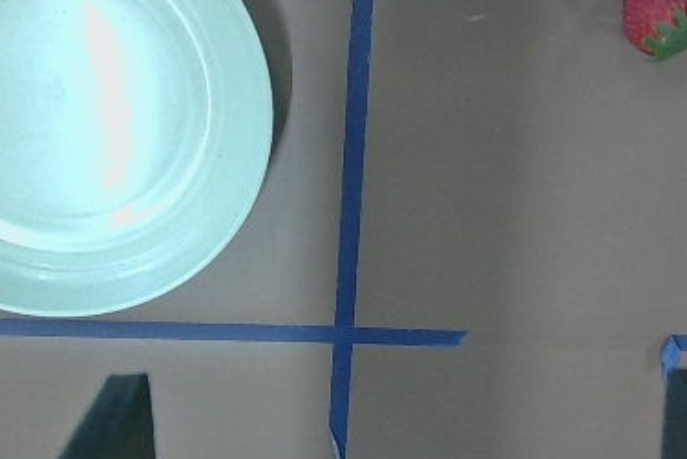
Q1. How far apart are the jaw tips and the pale mint-green plate located at (x=35, y=81)?
A1. 11.0 inches.

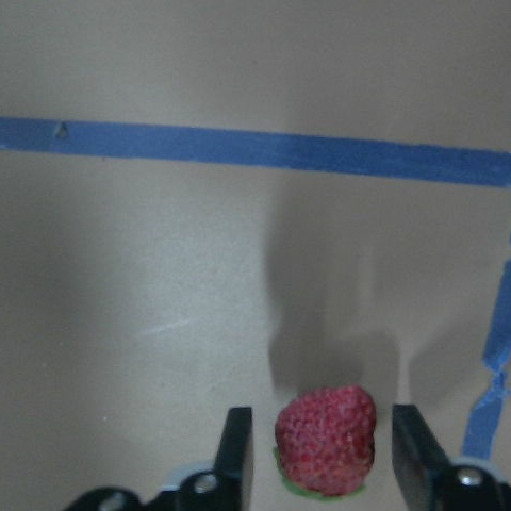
Q2. How far apart are the jaw tips and the strawberry located at (x=324, y=428)?
A2. 0.6 inches.

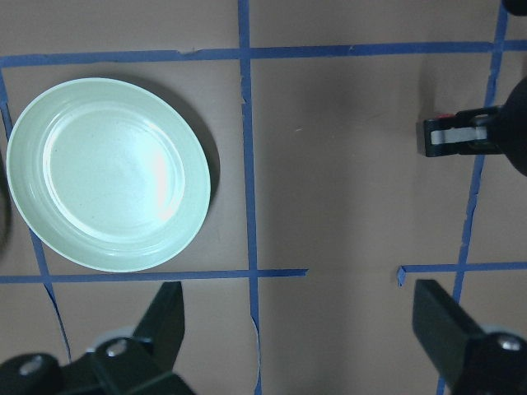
Q3. How far apart are the jaw tips and the pale mint-green plate located at (x=109, y=177)?
A3. 11.9 inches.

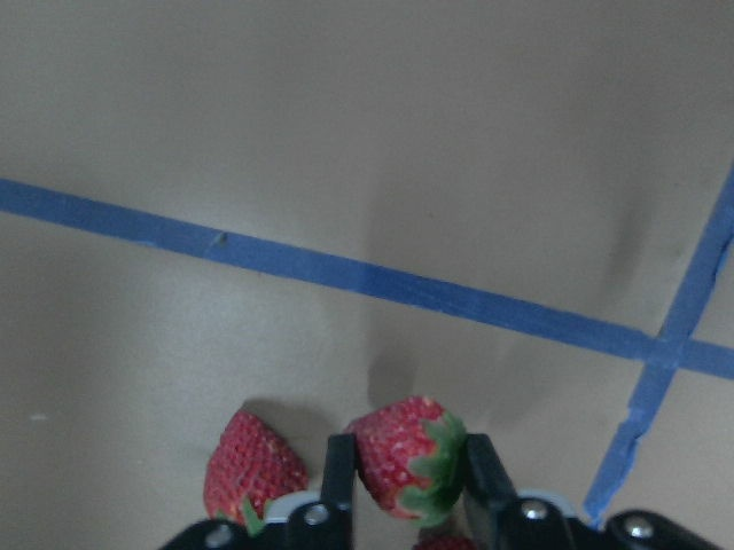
Q4. How far apart are the jaw tips and the strawberry located at (x=408, y=440)?
A4. 1.1 inches.

